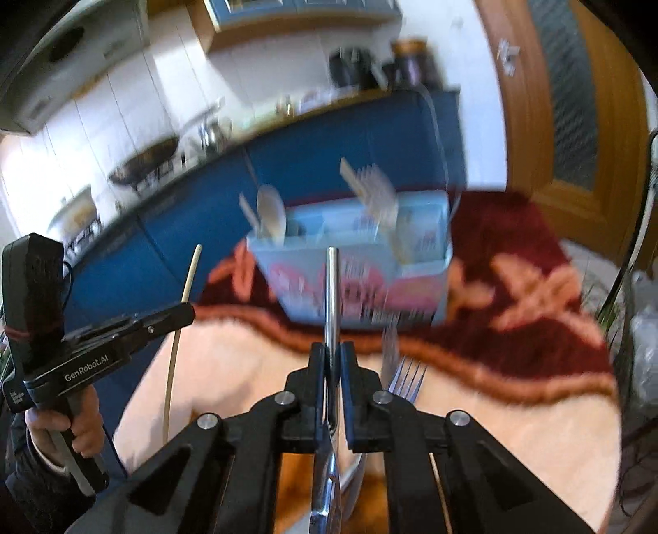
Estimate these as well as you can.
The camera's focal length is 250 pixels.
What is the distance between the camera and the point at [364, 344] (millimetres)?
Around 252 mm.
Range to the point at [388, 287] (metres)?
0.211 m or so.
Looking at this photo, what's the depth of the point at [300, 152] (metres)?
The camera is 0.746 m from the point at [300, 152].
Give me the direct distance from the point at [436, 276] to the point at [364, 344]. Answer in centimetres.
Estimated: 10.3 cm.
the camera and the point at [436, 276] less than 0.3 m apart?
Yep
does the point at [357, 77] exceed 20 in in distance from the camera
Yep
